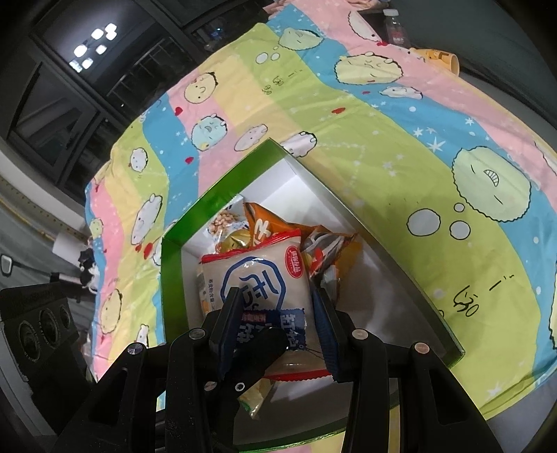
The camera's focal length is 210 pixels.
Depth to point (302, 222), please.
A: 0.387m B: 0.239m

B: 0.239m

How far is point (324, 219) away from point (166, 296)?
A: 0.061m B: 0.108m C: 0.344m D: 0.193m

D: 0.193m

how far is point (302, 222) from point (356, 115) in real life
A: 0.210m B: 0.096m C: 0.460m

A: 0.210m

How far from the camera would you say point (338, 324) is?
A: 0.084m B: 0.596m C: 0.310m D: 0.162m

A: 0.084m

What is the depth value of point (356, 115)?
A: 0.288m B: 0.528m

A: 0.288m

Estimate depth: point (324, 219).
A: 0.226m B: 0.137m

A: 0.226m

